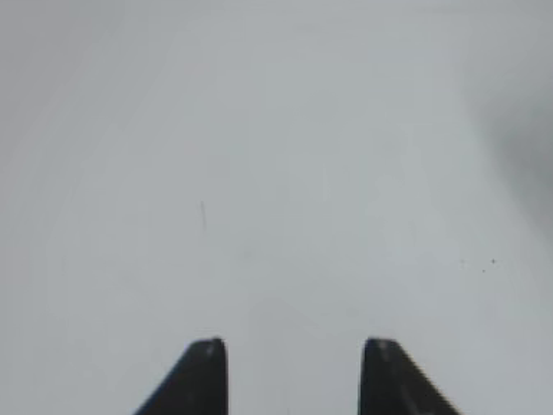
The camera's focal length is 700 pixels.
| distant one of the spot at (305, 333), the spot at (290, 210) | the spot at (290, 210) |
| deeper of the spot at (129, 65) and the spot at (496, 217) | the spot at (129, 65) |
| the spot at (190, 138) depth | 53.4 centimeters |
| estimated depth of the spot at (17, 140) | 53.7 centimeters |
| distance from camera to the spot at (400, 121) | 54.1 centimeters |
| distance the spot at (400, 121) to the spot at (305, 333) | 20.5 centimeters |
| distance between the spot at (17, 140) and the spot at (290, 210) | 22.0 centimeters |
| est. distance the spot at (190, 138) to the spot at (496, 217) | 22.8 centimeters |
